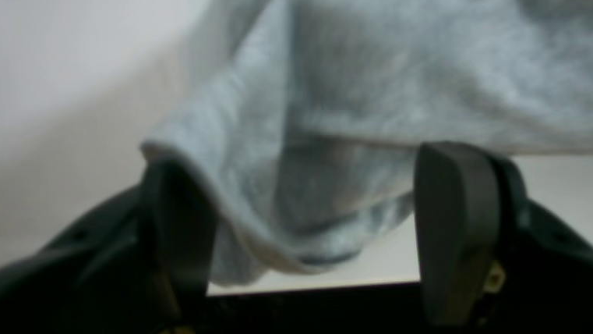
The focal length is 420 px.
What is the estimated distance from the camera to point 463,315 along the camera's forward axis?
0.08m

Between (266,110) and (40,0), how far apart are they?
0.13 m

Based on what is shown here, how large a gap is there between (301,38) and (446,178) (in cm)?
9.1

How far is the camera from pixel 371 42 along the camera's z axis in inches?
5.72

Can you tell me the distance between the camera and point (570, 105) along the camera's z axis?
0.13m

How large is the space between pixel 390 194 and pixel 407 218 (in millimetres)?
13

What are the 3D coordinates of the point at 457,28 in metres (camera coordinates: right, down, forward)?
(0.053, -0.045, 0.138)

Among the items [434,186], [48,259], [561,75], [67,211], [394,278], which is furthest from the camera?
[67,211]

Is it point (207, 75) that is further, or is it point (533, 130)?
point (207, 75)

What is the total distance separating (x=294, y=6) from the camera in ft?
0.53

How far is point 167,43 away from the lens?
193mm

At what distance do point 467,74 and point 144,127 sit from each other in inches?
5.72

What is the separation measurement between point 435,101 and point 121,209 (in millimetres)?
104

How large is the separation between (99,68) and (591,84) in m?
0.20

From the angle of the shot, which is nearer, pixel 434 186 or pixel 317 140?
pixel 434 186

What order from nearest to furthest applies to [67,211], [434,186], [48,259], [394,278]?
1. [48,259]
2. [434,186]
3. [394,278]
4. [67,211]

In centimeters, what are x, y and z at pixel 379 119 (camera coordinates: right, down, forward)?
(2.9, -1.7, 14.8)

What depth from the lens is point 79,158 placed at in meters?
0.22

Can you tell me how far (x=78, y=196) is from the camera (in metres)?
0.23

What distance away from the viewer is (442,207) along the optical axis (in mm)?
87

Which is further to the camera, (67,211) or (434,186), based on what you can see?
(67,211)

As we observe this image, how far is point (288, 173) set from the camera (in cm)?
16.8

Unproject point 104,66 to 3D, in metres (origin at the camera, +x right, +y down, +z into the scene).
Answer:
(-0.088, -0.045, 0.205)
